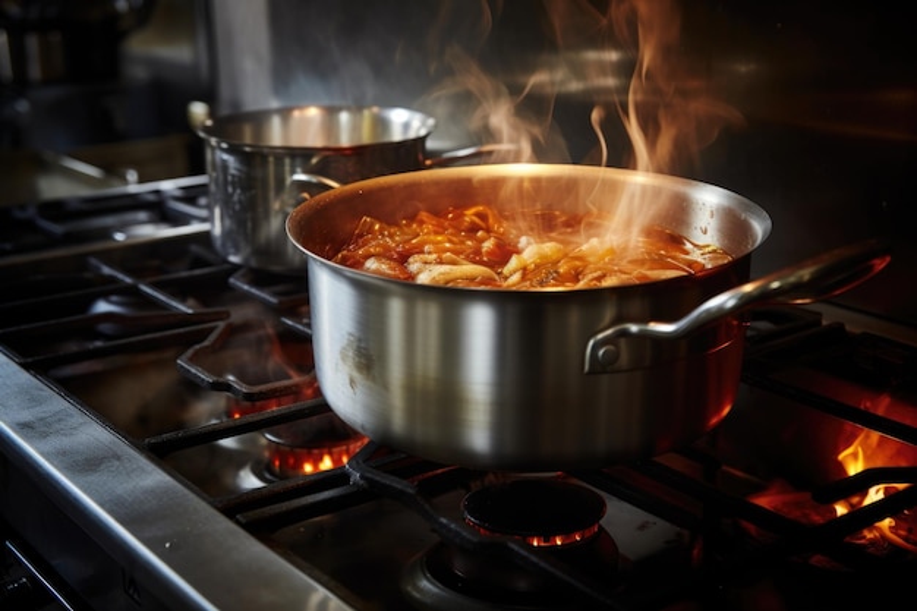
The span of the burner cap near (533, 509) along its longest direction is 7.7 cm.
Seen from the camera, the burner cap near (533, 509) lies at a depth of 92.7 cm.
